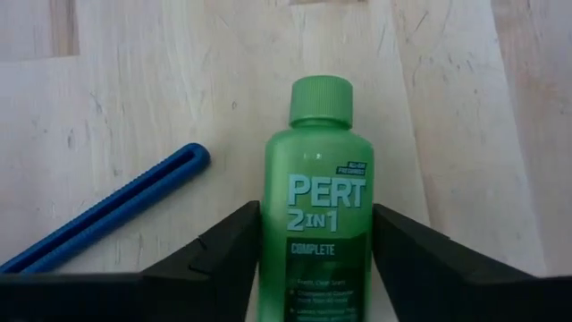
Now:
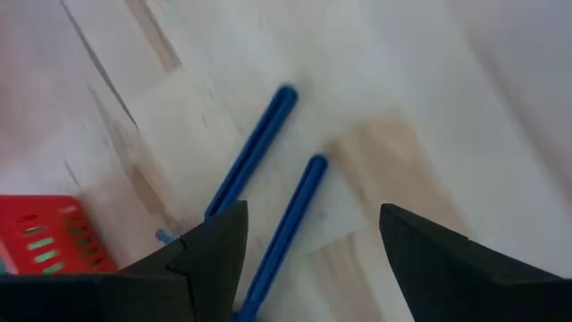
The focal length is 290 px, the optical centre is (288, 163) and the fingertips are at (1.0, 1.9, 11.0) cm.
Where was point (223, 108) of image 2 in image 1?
[106, 135]
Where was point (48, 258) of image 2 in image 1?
out of view
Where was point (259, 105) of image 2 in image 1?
[157, 151]
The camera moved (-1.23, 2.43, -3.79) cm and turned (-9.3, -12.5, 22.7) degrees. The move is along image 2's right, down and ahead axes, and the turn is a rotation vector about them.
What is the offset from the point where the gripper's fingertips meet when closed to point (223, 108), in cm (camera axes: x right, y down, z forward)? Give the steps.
Match in image 1: (106, 135)
Lens distortion: small
With the camera's turn undone = (106, 135) rotated by (9.3, 12.5, -22.7) degrees = (176, 148)
Parallax in x = 176 - 223 = -47 px
Pixels from centre = 176 - 288 = -112 px
Depth = (focal length × move right - pixels from centre × move ahead) / parallax = (290 × (-1.23) - (-112) × (-3.79)) / (-47) = (-356.7 - 424.48) / (-47) = -781.18 / (-47) = 16.6 cm
Right of the camera = (x - centre x) × depth / focal length = (223 - 288) × 16.6 / 290 = -3.7 cm
Down from the camera = (y - centre y) × depth / focal length = (108 - 163) × 16.6 / 290 = -3.1 cm
From the fingertips = (right, down, depth) - fingertips = (-3.7, -3.1, 16.6) - (1.0, 1.9, 11.0) = (-4.7, -5.0, 5.6) cm
Between the fingers? no
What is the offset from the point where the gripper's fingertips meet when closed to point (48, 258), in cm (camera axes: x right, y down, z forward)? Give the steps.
Match in image 1: out of view, so can't triangulate
Depth ≈ 14.3 cm
Right of the camera ≈ -12.0 cm
Down from the camera ≈ 4.8 cm
From the fingertips = (right, down, depth) - fingertips = (-12.0, 4.8, 14.3) - (1.0, 1.9, 11.0) = (-13.0, 2.9, 3.3) cm
Between the fingers? no
